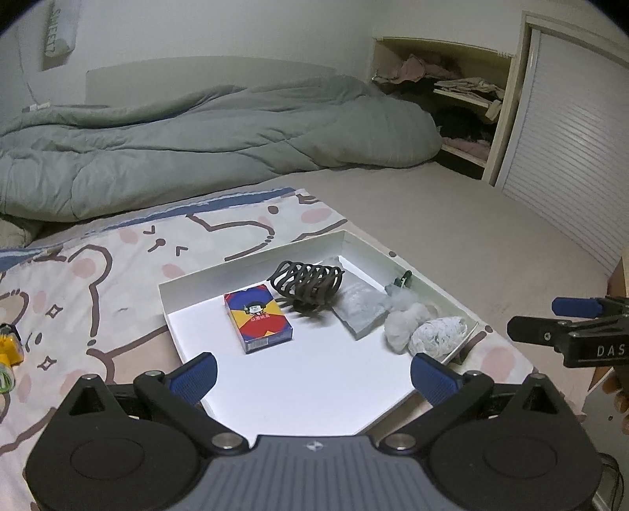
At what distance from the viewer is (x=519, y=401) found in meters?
0.07

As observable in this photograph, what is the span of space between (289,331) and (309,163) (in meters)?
0.68

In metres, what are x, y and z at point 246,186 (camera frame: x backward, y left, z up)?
(-0.744, 0.182, 0.270)

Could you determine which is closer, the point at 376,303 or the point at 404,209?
the point at 376,303

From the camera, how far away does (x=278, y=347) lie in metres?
0.34

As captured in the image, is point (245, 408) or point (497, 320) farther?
point (497, 320)

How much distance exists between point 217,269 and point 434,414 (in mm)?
352

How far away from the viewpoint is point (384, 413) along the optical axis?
0.25 m

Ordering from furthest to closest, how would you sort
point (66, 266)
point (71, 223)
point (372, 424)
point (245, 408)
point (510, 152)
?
1. point (510, 152)
2. point (71, 223)
3. point (66, 266)
4. point (245, 408)
5. point (372, 424)

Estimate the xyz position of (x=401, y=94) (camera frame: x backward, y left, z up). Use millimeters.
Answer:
(-1215, -445, 981)

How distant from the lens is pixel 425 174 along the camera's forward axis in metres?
1.03

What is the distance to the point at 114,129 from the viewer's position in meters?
0.63

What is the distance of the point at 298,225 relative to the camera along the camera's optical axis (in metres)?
0.58

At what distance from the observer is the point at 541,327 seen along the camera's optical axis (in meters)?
0.16

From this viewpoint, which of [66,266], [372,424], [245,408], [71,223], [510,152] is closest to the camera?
[372,424]

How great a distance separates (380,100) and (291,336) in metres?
1.22

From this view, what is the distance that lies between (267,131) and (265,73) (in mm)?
572

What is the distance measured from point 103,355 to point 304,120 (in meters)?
0.87

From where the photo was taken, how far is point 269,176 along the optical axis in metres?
0.79

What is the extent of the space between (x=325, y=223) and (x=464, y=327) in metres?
0.34

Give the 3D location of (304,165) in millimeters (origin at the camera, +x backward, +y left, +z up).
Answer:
(-855, 31, 376)

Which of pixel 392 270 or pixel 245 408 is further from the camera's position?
pixel 392 270

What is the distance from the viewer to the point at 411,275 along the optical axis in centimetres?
40.8
